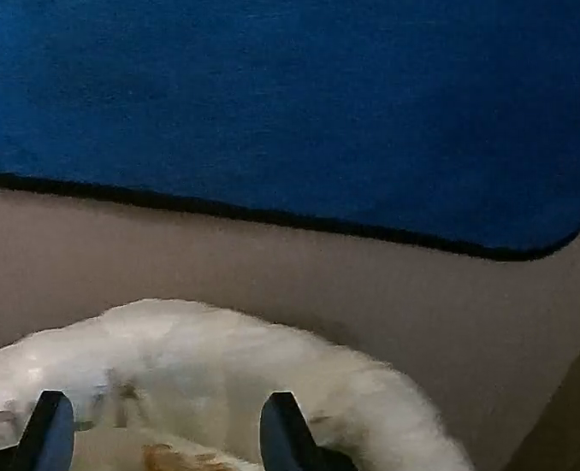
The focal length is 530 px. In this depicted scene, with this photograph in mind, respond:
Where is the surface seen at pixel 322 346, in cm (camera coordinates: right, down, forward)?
(1.4, 4.5, 21.4)

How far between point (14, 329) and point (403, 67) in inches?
8.91

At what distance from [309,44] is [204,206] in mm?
78

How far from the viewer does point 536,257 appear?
250 millimetres

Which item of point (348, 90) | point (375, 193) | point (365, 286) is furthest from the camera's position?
point (365, 286)

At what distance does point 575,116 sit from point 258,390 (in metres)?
0.184

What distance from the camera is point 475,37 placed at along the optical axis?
0.186 metres

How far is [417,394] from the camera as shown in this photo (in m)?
0.202

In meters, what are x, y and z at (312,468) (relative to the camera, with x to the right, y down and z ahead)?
(0.005, 0.039, 0.084)

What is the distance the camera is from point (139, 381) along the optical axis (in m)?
0.203

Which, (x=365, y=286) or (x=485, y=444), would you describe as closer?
(x=365, y=286)

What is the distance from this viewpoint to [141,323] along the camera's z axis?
21.3 centimetres

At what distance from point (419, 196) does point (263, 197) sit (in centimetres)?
6.7

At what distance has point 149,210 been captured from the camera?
22.0 cm

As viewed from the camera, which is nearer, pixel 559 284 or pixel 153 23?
pixel 153 23

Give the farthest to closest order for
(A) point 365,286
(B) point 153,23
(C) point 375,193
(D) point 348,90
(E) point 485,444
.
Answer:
(E) point 485,444
(A) point 365,286
(C) point 375,193
(D) point 348,90
(B) point 153,23

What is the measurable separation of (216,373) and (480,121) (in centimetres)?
15.1

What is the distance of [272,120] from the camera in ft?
0.647

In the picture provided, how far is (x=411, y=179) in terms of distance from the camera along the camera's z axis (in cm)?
21.8

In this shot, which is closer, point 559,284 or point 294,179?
point 294,179

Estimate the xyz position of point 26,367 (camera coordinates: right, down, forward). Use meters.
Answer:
(-0.102, 0.052, 0.183)

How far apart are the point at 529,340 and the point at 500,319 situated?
0.035 metres

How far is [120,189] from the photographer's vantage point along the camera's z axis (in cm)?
20.5
